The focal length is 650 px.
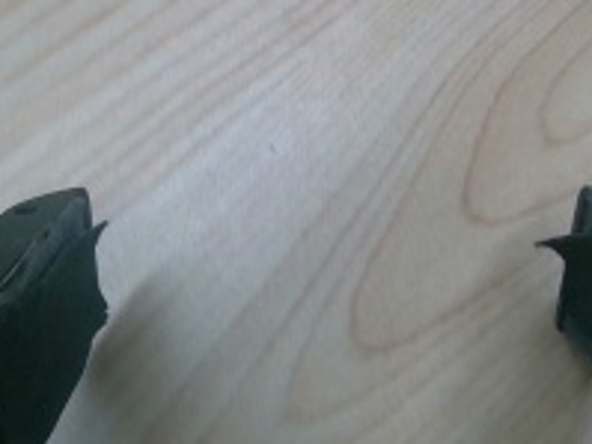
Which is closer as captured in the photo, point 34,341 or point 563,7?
point 34,341

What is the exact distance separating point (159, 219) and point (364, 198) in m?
0.036

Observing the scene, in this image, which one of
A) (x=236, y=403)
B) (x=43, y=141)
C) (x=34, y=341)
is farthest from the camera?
(x=43, y=141)

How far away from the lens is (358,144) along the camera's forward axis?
0.118 meters

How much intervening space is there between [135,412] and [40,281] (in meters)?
0.034

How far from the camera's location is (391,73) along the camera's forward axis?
0.124 metres

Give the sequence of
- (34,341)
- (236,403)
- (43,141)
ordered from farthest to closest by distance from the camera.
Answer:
1. (43,141)
2. (236,403)
3. (34,341)

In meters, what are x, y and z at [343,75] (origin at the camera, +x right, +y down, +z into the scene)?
(0.009, -0.028, 0.124)

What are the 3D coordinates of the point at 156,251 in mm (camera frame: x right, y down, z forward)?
(-24, 5, 112)

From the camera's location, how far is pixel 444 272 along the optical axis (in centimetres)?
10.8

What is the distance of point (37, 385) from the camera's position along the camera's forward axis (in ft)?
0.245

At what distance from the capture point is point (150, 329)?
10.6 cm

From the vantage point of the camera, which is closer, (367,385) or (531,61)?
(367,385)

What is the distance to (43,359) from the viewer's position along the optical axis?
0.250 feet

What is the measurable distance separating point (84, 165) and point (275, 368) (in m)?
0.052

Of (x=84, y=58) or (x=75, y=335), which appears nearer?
(x=75, y=335)

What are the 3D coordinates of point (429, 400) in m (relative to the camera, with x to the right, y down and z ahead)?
(0.021, 0.028, 0.101)

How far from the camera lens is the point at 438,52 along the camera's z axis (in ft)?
0.414

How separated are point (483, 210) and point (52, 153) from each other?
79 mm

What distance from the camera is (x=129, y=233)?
0.371ft

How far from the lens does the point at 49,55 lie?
0.130 meters

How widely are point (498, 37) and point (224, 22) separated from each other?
5.4 cm

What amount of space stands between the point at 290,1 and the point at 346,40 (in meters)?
0.015
